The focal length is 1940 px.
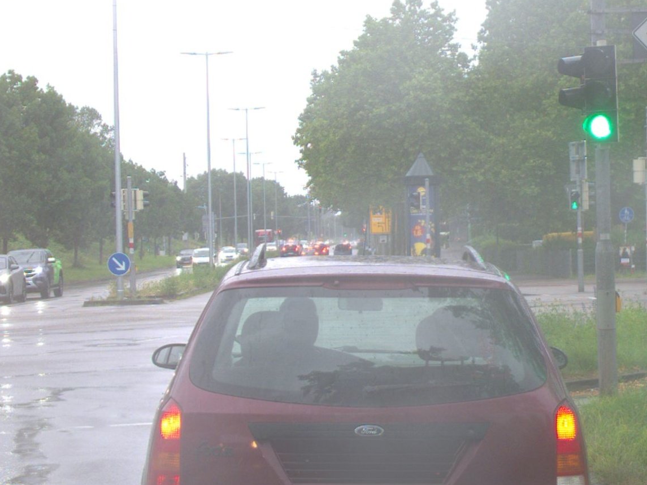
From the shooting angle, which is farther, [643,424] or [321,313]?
[643,424]

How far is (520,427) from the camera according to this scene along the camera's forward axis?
647cm

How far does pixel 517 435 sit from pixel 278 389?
2.66 ft

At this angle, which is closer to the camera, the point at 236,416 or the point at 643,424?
the point at 236,416

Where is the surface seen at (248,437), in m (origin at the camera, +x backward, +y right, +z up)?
(-6.42, -0.25, -0.64)

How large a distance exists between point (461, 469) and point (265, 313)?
834mm

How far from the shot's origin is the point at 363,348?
6.51 meters

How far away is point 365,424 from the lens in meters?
6.47

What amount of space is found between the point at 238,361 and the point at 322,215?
1.84 ft

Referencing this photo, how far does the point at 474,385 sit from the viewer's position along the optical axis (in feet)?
21.3

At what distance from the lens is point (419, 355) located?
21.2ft

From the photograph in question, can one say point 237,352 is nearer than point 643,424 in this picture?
Yes

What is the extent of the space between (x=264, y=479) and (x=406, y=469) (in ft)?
1.54

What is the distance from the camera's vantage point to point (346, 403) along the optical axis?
6407 mm

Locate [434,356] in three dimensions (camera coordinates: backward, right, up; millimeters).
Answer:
(-6510, 373, -381)

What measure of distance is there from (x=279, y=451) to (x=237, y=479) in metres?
0.17

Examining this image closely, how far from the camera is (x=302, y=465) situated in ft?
20.6

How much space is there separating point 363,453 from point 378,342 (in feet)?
1.21

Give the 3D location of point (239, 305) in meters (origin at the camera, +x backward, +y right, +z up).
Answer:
(-6.52, -0.28, -0.21)

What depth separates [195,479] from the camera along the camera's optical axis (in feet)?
21.1

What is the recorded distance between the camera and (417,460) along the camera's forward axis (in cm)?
646
